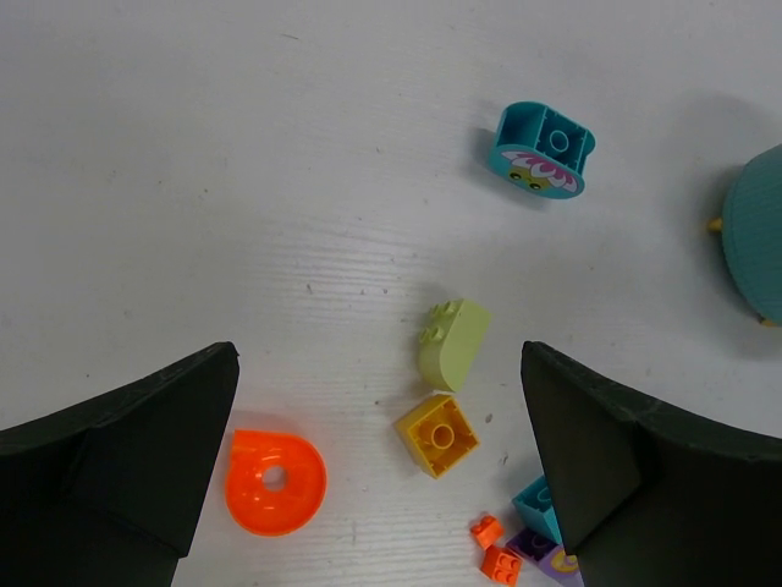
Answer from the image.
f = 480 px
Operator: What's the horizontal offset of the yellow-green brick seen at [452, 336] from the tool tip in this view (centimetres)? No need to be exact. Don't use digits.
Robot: Right: four centimetres
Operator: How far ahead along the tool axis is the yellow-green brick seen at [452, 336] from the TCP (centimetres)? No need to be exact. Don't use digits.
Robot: Six centimetres
